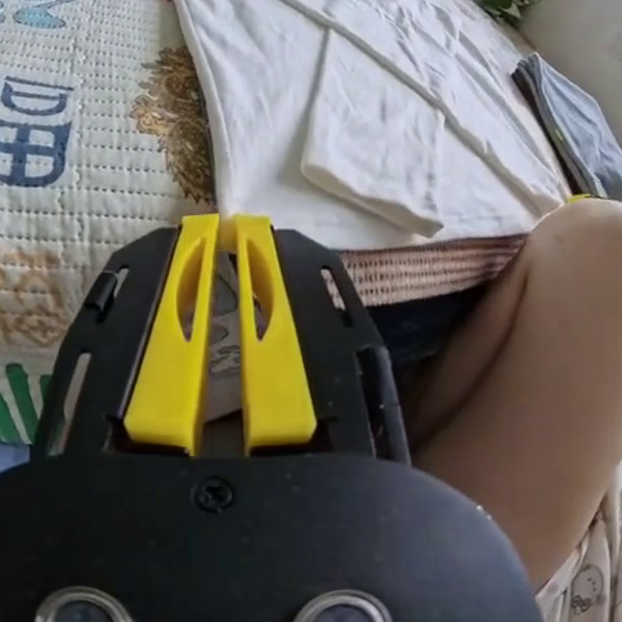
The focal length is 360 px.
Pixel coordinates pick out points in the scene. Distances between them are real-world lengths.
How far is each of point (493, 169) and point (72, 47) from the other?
64.4cm

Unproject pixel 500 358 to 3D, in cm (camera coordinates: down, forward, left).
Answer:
(6.3, 40.2, -21.7)

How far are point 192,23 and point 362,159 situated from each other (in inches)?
10.26

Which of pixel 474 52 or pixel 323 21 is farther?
pixel 474 52

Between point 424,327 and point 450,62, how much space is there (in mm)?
524

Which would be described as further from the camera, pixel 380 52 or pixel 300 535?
pixel 380 52

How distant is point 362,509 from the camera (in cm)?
5.8

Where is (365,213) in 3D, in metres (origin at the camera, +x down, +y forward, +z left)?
(-0.097, 0.362, -0.057)

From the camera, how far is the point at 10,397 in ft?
0.911

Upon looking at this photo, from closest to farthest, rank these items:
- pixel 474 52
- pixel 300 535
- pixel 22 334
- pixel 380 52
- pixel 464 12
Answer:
pixel 300 535, pixel 22 334, pixel 380 52, pixel 474 52, pixel 464 12

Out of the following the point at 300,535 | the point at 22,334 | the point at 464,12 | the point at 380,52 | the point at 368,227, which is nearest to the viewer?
the point at 300,535

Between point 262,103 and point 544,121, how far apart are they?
1.082 m

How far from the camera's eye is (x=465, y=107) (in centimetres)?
53.9

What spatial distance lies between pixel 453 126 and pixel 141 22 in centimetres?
48.7

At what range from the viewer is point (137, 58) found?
0.951ft

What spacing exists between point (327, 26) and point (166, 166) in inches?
15.02

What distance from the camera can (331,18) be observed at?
16.94 inches

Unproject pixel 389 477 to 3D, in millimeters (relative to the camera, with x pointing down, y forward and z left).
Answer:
(29, 62, -15)

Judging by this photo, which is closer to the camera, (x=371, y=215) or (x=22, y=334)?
(x=22, y=334)

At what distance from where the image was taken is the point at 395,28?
1.729 feet

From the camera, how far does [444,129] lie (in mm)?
502

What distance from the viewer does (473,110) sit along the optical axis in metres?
0.557

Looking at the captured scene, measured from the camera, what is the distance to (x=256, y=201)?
0.297 metres
